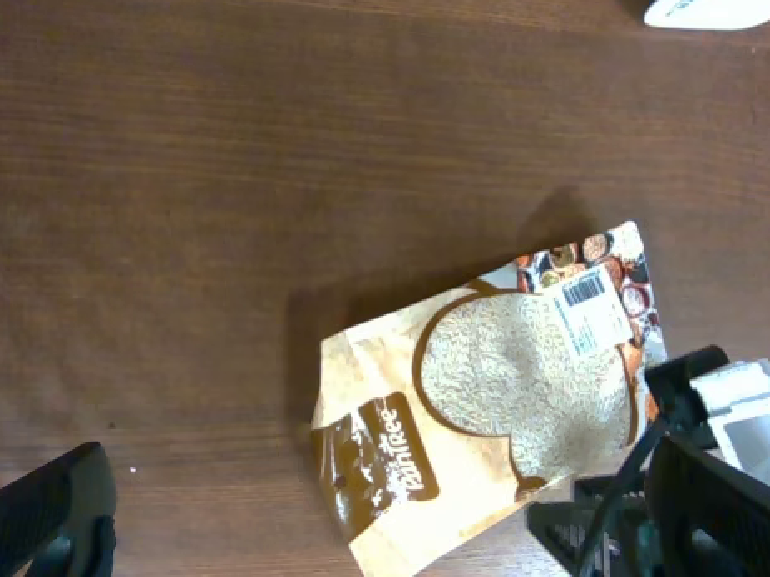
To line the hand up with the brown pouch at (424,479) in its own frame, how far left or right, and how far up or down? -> 2.4 cm right; 17.3 cm down.
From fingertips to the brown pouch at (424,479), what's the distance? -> 23.8 cm.
